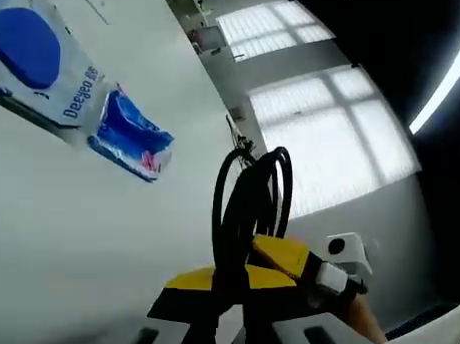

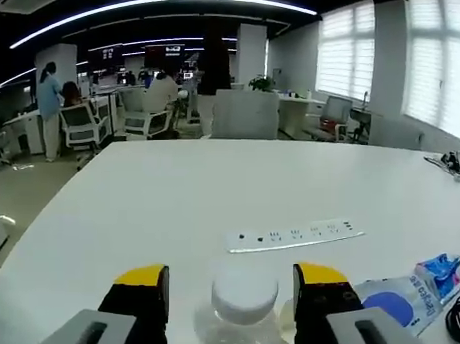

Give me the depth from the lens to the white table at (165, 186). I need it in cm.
50.3 centimeters.
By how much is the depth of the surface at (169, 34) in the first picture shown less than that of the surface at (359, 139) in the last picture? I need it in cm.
187.0 centimeters.
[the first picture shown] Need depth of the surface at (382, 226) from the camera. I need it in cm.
172.5 centimeters.
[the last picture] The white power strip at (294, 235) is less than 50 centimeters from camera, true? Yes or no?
Yes.
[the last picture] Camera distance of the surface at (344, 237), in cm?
35.2 centimeters.
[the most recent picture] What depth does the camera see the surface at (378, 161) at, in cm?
75.5 centimeters.
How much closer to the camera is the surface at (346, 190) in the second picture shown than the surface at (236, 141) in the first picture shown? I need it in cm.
85.7 centimeters.
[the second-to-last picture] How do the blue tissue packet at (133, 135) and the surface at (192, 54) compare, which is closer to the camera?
The blue tissue packet at (133, 135).
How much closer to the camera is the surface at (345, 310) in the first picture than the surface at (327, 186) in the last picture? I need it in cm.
37.0 centimeters.
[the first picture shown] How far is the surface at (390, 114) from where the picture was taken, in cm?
200.9 centimeters.
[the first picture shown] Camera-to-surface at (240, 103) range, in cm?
263.0 centimeters.
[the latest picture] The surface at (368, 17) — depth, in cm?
204.8 centimeters.
